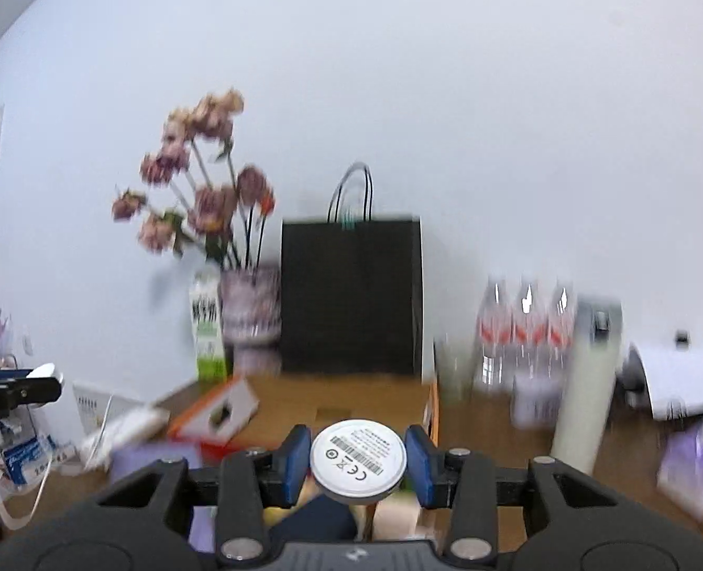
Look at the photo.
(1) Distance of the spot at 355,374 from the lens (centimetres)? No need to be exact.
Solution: 69 cm
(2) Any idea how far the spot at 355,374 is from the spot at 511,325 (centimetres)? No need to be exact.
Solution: 30 cm
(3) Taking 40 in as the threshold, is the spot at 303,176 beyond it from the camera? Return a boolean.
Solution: false
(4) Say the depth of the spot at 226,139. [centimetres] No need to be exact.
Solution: 56 cm
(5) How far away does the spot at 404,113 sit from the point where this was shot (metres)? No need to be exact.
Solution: 0.71 m
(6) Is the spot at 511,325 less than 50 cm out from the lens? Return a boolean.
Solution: false
